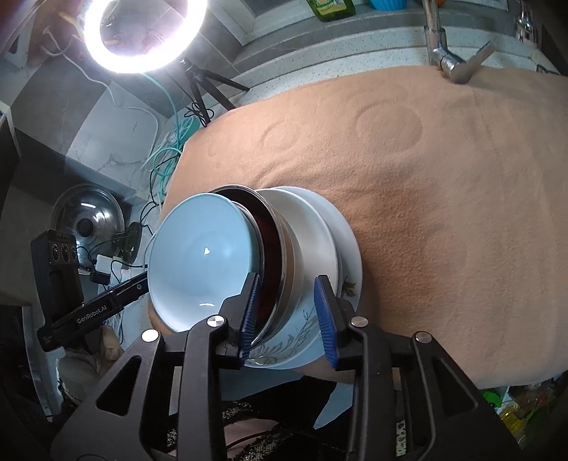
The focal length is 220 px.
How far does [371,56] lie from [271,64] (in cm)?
23.3

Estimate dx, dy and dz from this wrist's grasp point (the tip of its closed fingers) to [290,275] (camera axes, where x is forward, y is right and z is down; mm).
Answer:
(5, 2, -5)

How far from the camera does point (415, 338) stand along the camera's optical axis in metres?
0.063

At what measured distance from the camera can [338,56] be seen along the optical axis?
366mm

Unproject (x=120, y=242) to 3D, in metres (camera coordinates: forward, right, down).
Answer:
(0.559, -0.534, 0.058)

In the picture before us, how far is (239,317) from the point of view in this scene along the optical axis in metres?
0.079

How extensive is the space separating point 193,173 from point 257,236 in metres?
0.341

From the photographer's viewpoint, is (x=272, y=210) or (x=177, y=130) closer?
(x=272, y=210)

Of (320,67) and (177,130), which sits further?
(177,130)

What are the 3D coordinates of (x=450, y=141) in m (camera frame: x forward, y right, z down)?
(0.185, 0.190, -0.096)

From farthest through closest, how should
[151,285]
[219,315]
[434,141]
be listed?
1. [434,141]
2. [151,285]
3. [219,315]

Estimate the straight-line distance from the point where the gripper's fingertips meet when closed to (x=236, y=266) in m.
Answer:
0.040

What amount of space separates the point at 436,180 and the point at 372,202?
0.076 meters

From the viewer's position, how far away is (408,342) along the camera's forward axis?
0.066 metres

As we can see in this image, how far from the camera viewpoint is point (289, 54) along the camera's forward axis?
38.7 cm

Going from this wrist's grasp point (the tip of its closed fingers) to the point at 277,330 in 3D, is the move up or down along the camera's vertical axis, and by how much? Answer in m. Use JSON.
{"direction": "down", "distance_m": 0.036}

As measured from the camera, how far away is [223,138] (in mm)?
398

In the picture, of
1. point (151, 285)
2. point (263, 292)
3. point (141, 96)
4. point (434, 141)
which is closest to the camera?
point (263, 292)

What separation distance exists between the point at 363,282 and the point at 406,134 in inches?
7.05

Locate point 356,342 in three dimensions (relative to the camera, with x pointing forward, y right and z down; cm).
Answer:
(6.9, 2.7, 4.4)

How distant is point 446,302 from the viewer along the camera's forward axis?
152 millimetres

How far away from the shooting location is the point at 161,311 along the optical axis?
0.144 metres

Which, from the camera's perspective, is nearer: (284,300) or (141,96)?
(284,300)

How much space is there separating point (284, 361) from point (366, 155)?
0.230 meters

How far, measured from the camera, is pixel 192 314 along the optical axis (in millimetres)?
146

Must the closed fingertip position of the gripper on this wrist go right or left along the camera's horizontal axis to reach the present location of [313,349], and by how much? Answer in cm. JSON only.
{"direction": "right", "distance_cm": 2.4}

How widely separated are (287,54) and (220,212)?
0.449 metres
